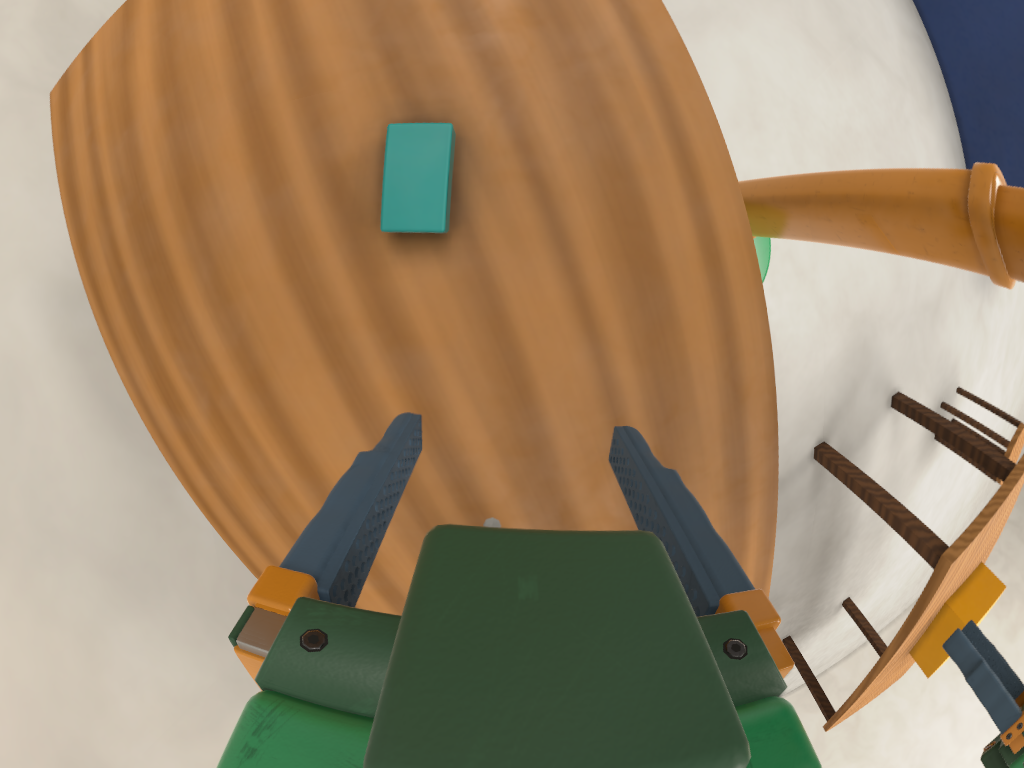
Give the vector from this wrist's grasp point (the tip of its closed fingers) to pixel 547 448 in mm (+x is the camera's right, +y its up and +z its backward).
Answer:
(22, -21, -99)

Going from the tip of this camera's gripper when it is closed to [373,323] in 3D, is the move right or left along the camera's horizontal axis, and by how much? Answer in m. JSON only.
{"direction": "left", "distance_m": 0.086}

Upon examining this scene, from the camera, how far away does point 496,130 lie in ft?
0.632

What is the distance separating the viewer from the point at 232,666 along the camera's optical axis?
523mm

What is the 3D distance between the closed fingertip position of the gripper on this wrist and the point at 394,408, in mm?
113

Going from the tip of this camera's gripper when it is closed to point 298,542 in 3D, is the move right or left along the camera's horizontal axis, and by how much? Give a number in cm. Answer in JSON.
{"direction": "left", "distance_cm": 5.3}

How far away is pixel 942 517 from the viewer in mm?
1705

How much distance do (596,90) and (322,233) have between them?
18.3 centimetres

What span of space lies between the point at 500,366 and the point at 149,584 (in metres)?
0.780

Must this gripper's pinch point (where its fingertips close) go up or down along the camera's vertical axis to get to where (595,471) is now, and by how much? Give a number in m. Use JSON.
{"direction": "down", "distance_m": 0.039}

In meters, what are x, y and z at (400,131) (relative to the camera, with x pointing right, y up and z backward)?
(-0.057, 0.130, -0.171)

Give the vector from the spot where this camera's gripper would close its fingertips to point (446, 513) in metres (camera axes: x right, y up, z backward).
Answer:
(-0.051, -0.073, -0.114)

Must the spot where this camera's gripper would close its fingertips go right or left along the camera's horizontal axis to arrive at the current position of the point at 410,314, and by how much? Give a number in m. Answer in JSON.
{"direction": "left", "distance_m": 0.062}

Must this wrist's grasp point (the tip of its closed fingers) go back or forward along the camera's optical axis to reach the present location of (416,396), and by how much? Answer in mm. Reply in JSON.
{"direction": "forward", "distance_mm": 80}

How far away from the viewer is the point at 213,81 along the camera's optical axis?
6.19 inches

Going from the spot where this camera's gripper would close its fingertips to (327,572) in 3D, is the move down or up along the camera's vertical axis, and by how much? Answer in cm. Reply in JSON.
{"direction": "down", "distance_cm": 1.8}

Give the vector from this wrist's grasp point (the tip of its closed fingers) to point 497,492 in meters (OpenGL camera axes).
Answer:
(-0.013, -0.054, -0.110)

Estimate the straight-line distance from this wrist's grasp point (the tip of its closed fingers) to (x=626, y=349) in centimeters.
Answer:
11.3

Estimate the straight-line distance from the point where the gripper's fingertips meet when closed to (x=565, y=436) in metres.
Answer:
0.103

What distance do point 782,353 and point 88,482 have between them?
1.789 m
